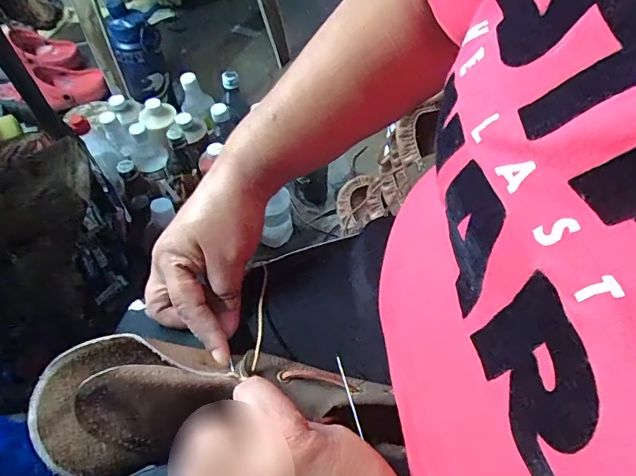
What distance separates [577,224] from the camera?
0.147 meters

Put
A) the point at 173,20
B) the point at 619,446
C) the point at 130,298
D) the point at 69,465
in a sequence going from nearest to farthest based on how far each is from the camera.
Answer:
the point at 619,446 < the point at 69,465 < the point at 130,298 < the point at 173,20

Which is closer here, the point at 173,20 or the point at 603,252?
the point at 603,252

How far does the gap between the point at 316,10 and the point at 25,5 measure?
111.7 cm

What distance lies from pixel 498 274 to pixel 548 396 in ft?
0.147

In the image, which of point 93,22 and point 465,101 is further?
point 93,22

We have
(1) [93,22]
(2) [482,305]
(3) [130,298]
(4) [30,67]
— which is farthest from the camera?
(4) [30,67]

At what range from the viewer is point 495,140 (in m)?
0.174

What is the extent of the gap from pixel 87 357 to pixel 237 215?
13.1 cm

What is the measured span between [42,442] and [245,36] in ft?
3.901

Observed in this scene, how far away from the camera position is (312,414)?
29.1cm

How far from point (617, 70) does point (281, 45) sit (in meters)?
1.199

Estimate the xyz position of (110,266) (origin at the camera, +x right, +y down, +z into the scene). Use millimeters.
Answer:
(-347, 48, 772)

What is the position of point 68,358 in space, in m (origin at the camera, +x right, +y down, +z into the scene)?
(-0.159, 0.077, 0.293)

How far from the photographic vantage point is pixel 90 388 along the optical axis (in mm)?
266

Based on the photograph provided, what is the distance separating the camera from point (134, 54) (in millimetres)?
866

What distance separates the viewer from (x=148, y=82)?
36.56 inches

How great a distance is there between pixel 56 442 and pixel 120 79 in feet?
3.256

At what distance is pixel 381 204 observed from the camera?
686 millimetres

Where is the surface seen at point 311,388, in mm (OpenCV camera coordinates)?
(-4, 97, 299)

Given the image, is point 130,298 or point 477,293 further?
point 130,298

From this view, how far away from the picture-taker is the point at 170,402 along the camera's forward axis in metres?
0.282

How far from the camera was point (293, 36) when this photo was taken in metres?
1.280
